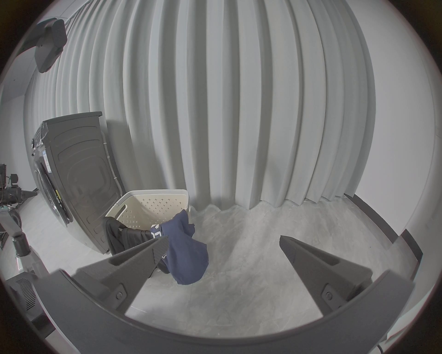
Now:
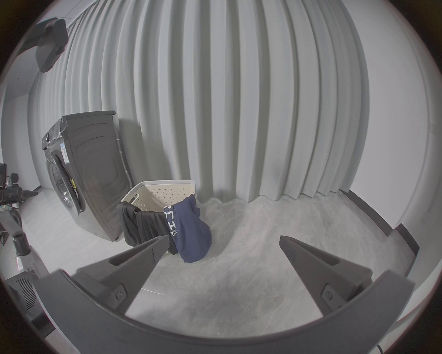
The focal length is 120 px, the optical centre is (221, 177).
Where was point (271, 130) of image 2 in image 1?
[274, 131]
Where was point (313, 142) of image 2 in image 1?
[320, 144]
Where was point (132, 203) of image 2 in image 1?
[119, 217]
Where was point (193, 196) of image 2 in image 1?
[184, 211]
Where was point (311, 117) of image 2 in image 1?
[318, 117]
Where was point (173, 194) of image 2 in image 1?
[164, 205]
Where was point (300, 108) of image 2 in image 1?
[306, 107]
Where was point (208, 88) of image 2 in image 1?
[203, 84]
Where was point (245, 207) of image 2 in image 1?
[246, 215]
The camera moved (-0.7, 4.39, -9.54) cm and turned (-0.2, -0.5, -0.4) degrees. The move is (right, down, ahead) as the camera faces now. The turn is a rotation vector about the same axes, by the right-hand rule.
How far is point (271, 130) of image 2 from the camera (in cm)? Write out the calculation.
Same point in image 1: (274, 131)
Lens distortion: too large to triangulate
Depth by eye ≈ 83.0 cm
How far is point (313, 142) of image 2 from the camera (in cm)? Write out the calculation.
Same point in image 1: (320, 144)
Lens distortion: too large to triangulate
Depth by eye ≈ 77.2 cm
